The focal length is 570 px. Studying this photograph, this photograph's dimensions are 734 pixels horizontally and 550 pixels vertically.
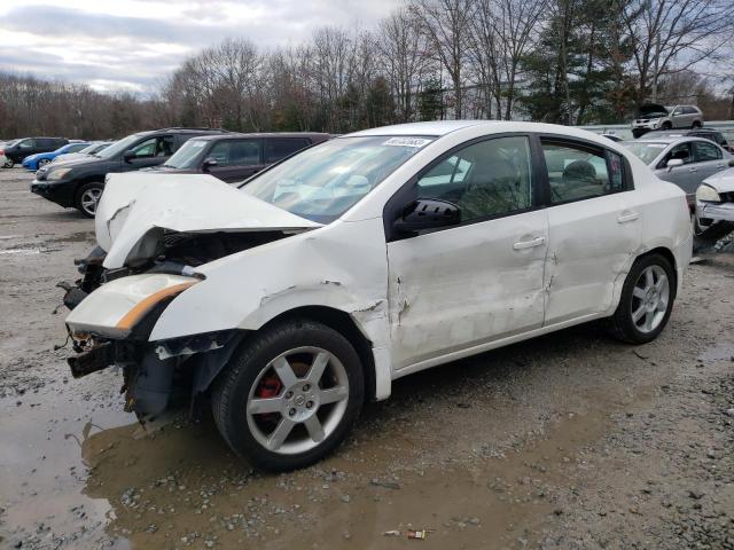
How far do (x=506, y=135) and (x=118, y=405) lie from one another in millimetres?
3095

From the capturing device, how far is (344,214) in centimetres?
306

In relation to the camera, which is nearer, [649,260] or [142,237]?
[142,237]

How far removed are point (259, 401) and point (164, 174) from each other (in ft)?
5.93

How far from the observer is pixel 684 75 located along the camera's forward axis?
40.1 meters

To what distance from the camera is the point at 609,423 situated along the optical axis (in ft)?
11.3

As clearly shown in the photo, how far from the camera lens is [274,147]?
33.7ft

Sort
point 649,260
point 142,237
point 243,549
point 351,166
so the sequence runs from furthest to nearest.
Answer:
point 649,260
point 351,166
point 142,237
point 243,549

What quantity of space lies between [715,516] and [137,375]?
9.14ft

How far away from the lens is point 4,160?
3706 cm

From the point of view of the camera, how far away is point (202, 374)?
2.75m

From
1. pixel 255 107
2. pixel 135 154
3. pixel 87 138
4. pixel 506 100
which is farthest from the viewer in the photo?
pixel 87 138

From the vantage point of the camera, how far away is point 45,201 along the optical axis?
16.2 meters

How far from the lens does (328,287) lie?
2.86 meters

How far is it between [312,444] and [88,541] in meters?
1.09

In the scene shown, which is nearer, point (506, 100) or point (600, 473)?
point (600, 473)

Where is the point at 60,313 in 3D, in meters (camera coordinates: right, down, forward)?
(-2.97, 0.37, 5.52)

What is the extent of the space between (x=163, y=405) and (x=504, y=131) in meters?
2.63

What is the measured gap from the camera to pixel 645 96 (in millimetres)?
35906

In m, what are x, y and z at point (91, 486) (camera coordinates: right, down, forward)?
(-1.40, 1.08, 2.90)

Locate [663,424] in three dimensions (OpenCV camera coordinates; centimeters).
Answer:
(177, 89, 340)

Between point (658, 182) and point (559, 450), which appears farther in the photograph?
point (658, 182)

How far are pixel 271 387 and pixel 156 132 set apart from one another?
11189 millimetres
